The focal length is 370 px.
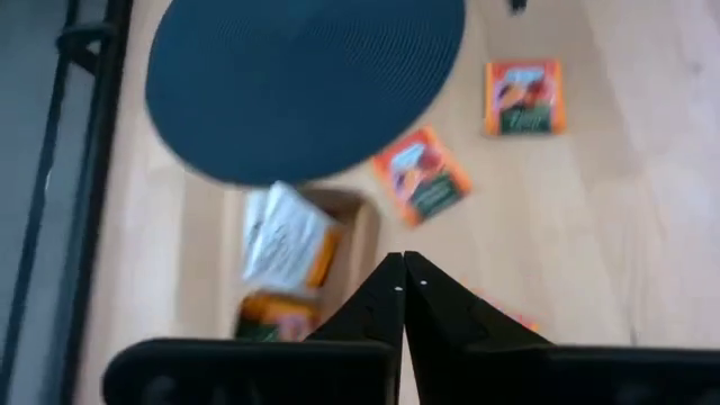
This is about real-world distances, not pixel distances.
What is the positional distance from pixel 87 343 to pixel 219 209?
0.590 ft

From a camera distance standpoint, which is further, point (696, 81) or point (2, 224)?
point (2, 224)

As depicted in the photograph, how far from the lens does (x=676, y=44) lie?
1.029 ft

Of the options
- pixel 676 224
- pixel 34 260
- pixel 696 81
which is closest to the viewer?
pixel 676 224

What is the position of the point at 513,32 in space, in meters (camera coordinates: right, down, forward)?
(0.146, -0.169, 0.351)

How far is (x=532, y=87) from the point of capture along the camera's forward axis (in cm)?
32.9

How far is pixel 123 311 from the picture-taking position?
0.35m

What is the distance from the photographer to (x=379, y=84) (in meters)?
0.36

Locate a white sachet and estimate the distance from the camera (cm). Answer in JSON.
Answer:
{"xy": [286, 235], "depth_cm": 27.9}

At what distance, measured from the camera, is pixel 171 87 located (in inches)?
16.52

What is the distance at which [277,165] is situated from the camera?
361mm

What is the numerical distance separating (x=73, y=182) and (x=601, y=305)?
520 millimetres

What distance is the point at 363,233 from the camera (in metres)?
0.28

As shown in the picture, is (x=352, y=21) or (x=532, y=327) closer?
(x=532, y=327)

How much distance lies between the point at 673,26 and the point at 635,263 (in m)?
0.22

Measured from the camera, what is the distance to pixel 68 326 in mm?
342

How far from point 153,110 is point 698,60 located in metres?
0.54

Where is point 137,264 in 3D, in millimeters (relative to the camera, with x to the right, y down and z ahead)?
(-227, 60, 363)
